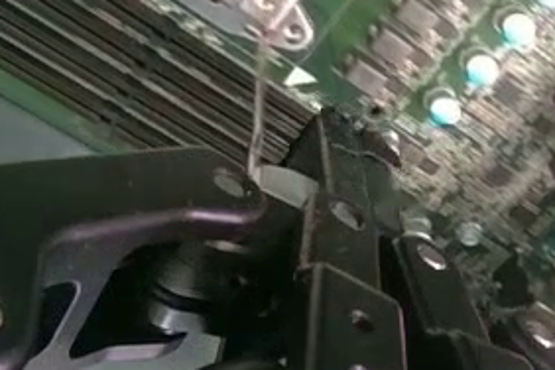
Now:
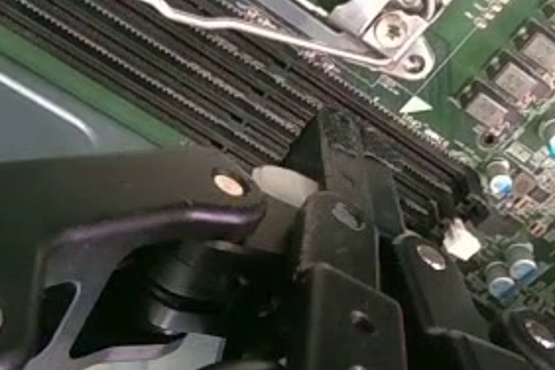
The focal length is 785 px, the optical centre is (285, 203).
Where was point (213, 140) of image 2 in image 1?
[102, 115]
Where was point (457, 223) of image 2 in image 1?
hidden
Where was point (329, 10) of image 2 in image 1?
out of view
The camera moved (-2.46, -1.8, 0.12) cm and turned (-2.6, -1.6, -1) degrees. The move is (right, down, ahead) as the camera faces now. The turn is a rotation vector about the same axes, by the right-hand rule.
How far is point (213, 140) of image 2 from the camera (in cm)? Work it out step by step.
Match in image 1: (102, 115)
Lens distortion: small
Corrected for the turn = (102, 115) rotated by (2.6, 1.6, 1) degrees = (126, 76)
Shift in x = 126 - 213 = -87 px
Pixels from centre = 126 - 285 = -159 px
Depth = (focal length · move right - pixels from centre · move ahead) / shift = (785 · (-2.46) - (-159) · 0.12) / (-87) = (-1931.1 - (-19.08)) / (-87) = -1912.02 / (-87) = 22.0 cm
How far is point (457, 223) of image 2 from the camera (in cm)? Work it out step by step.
Match in image 1: hidden, so can't triangulate
Depth by eye ≈ 21.8 cm
